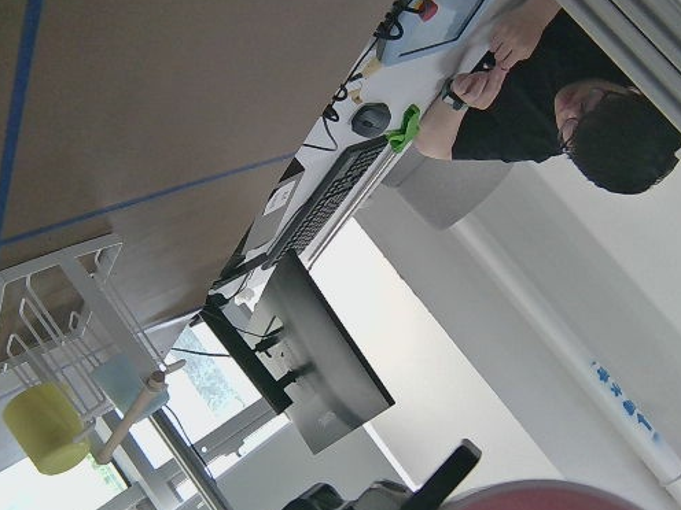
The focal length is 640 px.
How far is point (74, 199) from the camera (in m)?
0.593
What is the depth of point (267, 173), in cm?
84.0
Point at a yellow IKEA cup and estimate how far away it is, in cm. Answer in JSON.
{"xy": [40, 417], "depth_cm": 68.4}
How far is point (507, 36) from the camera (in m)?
1.178
